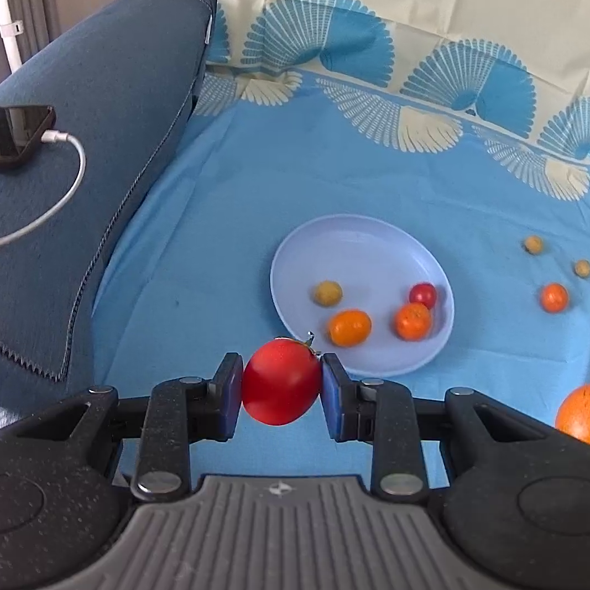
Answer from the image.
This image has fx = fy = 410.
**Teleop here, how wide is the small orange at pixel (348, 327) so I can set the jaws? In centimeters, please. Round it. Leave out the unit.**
4

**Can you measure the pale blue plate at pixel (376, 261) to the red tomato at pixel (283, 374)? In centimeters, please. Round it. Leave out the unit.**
34

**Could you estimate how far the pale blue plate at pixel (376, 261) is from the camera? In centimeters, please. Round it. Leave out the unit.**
45

